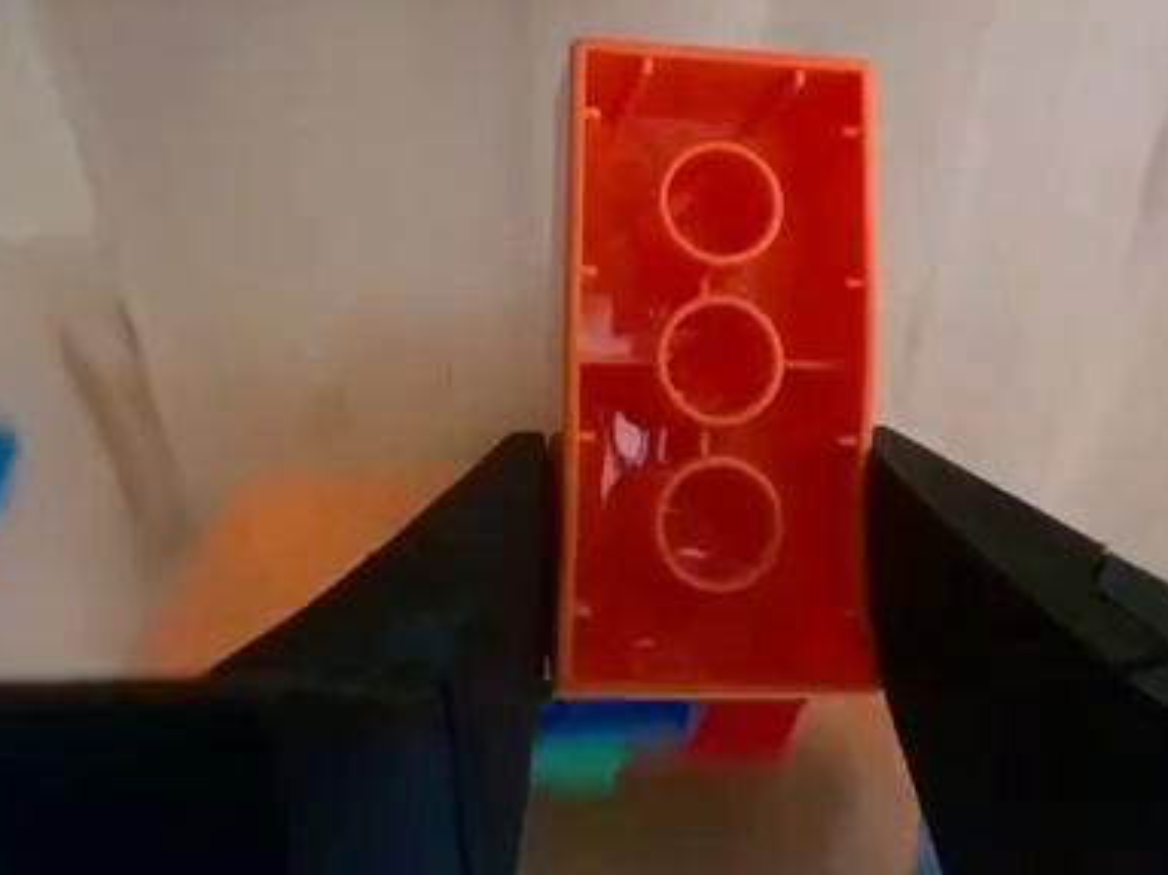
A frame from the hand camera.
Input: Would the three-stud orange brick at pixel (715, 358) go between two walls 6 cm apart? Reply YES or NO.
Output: YES
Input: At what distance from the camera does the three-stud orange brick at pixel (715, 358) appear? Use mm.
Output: 99
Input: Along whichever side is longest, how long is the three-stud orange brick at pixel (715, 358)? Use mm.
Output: 64
